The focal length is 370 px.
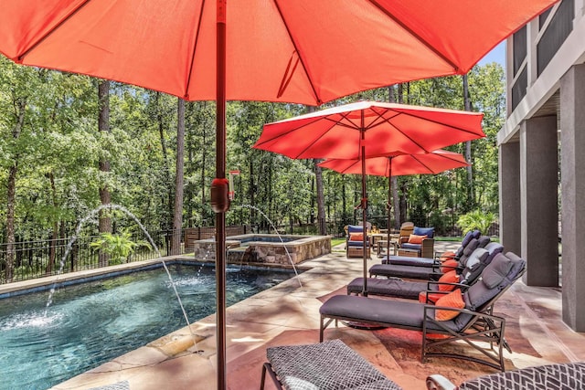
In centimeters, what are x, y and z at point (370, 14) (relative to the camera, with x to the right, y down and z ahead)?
(42, -98, 197)

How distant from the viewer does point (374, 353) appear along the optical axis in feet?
12.1

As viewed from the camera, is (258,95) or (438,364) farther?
(438,364)

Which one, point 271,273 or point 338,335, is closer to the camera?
point 338,335

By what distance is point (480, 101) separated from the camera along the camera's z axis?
26844 mm

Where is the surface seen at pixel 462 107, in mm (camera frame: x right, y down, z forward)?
(10929, -5626, 23422)

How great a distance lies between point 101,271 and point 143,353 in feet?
19.4

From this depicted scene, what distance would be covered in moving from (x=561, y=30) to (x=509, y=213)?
4.74 meters

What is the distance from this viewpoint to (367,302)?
13.1ft

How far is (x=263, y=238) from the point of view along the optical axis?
1310cm

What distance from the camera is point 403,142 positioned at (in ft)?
17.3

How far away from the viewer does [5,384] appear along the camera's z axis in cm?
377

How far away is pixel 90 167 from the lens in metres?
11.7

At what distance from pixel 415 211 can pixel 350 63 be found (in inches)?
810

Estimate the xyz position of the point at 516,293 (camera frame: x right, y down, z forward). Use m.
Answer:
(3.87, 1.70, 6.30)

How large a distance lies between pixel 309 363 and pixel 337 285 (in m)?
4.55

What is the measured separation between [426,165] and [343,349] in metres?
6.47

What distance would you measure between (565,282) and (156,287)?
7522 mm

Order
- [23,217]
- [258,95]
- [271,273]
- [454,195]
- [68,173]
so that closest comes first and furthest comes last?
[258,95] < [271,273] < [68,173] < [23,217] < [454,195]

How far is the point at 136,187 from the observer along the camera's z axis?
19.3 metres

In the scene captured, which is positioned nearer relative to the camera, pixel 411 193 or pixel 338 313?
pixel 338 313

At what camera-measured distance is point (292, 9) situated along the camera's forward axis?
2.07 meters

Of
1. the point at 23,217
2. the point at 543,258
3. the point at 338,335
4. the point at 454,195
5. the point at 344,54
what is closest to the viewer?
the point at 344,54
